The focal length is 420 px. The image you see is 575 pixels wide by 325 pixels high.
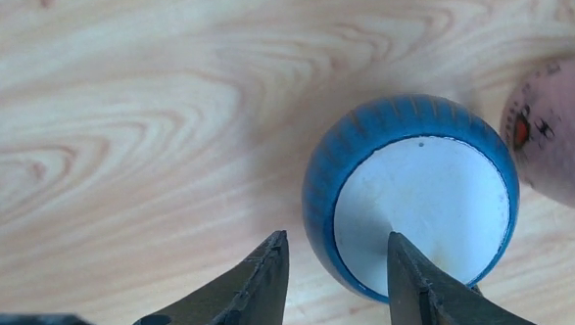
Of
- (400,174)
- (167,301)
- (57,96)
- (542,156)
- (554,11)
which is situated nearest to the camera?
(400,174)

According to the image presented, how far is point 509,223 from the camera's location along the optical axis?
0.464 ft

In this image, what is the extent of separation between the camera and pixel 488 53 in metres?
0.189

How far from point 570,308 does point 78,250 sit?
0.871ft

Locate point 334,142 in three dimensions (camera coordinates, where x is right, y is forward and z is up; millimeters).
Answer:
(17, 149, 7)

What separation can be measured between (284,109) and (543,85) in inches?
4.53

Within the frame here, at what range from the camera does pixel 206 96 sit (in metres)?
0.202

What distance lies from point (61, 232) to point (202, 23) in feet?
0.407

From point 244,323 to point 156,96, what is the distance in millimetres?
150

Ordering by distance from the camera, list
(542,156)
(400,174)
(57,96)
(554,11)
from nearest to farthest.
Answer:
(400,174)
(542,156)
(554,11)
(57,96)

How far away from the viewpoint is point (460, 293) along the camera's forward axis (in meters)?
0.087

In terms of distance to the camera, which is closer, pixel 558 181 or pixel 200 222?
pixel 558 181

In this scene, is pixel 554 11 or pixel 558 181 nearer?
pixel 558 181

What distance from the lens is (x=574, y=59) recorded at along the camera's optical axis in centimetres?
17.5

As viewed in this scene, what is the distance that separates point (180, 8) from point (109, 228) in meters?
0.111

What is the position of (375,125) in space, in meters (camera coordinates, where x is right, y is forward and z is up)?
(0.030, 0.142, 0.012)

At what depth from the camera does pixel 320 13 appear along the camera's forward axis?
19.1 centimetres

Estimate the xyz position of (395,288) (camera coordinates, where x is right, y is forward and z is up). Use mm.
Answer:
(31, 117, -36)

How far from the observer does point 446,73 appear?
19.3cm

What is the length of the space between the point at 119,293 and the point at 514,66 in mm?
228

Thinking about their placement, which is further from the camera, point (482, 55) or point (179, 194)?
point (179, 194)

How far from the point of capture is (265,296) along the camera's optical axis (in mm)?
98

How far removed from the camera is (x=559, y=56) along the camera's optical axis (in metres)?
0.187
